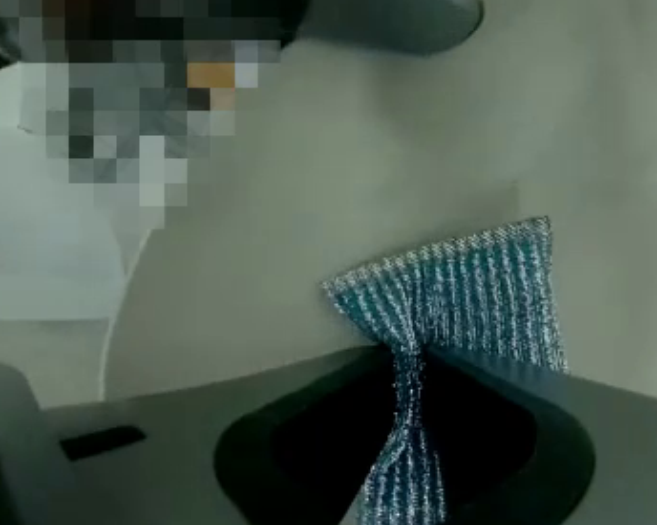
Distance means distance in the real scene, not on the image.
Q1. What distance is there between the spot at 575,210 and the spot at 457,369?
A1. 7.8 cm.

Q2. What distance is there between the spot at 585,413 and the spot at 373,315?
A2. 8.0 cm.

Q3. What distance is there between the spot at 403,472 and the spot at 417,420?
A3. 2.7 cm.

